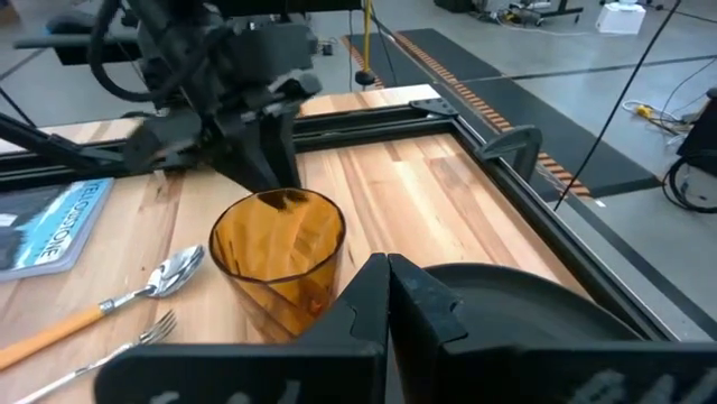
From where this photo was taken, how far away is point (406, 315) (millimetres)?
Roughly 85 mm.

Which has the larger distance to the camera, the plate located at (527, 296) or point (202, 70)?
The plate located at (527, 296) is farther.

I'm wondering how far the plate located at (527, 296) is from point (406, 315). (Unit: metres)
It's about 0.266 m.

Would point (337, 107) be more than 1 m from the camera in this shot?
no

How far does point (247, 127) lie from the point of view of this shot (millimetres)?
Looks like 278 mm.

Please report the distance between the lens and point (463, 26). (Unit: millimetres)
About 3899 mm.

